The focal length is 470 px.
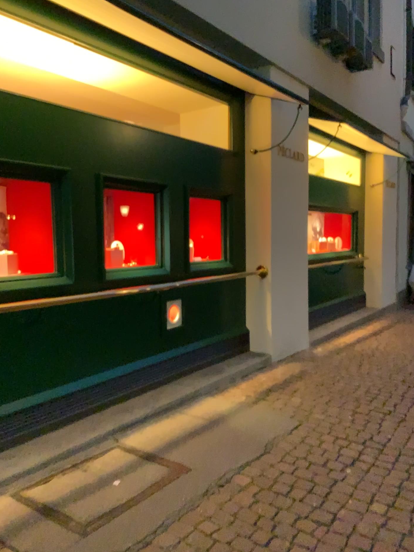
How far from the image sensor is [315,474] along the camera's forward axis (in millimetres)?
2712

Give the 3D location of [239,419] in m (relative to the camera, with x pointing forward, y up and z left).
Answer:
(3.44, -1.03, -0.24)

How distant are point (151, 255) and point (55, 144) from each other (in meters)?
1.31

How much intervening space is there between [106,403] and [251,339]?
6.34 feet

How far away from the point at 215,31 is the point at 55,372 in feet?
10.1

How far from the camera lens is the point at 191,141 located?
4382mm

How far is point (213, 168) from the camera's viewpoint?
184 inches

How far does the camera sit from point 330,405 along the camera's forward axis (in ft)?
12.4

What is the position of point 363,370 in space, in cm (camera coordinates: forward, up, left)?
(478, -95, -158)

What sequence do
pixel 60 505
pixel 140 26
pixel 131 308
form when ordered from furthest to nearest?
pixel 131 308 → pixel 140 26 → pixel 60 505

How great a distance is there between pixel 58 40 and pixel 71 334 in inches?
80.9

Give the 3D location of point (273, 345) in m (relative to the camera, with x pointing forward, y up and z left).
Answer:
(4.90, -0.72, -0.68)

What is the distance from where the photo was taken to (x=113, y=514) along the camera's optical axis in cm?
225

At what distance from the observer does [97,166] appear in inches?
135

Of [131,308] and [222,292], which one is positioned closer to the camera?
[131,308]

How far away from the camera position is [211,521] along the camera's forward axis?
2237 millimetres

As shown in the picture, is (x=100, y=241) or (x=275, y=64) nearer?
(x=100, y=241)

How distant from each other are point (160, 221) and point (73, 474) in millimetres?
2205

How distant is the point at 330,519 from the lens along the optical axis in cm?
231

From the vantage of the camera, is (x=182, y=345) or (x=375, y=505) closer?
(x=375, y=505)

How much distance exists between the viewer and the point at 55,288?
3.18 meters

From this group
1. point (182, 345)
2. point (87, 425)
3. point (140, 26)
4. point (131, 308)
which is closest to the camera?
point (140, 26)

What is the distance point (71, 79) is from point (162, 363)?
2.54 meters
